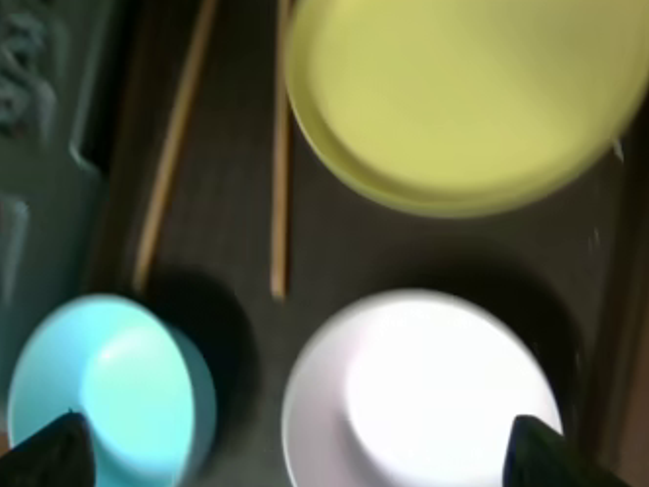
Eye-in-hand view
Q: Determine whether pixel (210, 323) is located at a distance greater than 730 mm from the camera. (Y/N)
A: N
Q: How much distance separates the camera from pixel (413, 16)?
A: Its depth is about 352 mm.
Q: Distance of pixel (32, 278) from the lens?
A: Looks like 363 mm.
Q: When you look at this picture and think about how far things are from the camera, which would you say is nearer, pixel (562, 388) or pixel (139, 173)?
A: That would be pixel (562, 388).
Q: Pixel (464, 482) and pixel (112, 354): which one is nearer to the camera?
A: Pixel (464, 482) is closer.
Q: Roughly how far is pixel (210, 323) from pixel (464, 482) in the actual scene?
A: It comes to 160 mm.
